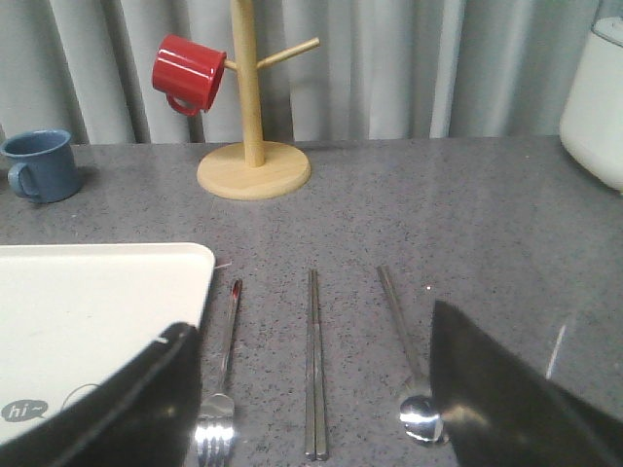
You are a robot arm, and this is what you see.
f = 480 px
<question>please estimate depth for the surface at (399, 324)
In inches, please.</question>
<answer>About 16in from the camera.</answer>
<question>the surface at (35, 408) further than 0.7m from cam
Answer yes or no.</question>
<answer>No</answer>
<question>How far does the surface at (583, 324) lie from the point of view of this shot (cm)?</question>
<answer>About 40cm from the camera.</answer>
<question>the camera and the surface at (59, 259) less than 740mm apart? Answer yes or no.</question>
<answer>Yes</answer>
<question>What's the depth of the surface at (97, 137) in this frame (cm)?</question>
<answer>Its depth is about 71cm.</answer>
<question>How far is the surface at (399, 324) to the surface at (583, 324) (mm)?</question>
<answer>The distance is about 153mm.</answer>
